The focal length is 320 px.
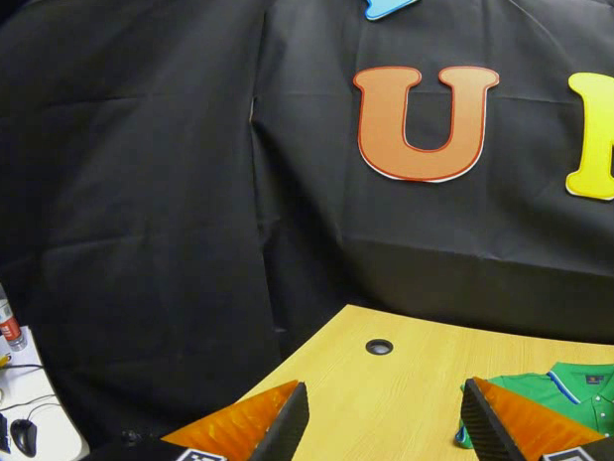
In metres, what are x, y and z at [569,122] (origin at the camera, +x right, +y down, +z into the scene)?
(0.475, -0.257, 0.419)

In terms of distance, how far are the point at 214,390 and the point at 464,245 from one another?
74.8 cm

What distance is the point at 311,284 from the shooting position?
79.8 cm

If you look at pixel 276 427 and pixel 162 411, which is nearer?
pixel 276 427

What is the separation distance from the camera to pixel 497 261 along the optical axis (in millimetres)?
533

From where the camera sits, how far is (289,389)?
134 millimetres

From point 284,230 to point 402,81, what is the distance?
1.579 feet

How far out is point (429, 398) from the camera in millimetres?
388

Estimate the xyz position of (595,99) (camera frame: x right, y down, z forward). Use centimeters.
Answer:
(51.8, -31.6, 37.0)

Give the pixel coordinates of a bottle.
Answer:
(3, 308)

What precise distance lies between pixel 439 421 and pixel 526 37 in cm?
84.2

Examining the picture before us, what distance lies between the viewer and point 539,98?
0.45 m

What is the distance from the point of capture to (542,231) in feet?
1.57

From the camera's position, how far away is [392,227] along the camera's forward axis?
652 mm

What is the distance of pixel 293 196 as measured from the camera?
757 mm

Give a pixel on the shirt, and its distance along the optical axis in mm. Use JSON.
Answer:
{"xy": [599, 390], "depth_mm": 286}

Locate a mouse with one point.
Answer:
[24, 436]

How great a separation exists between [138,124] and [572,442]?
0.78m

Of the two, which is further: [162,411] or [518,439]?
[162,411]
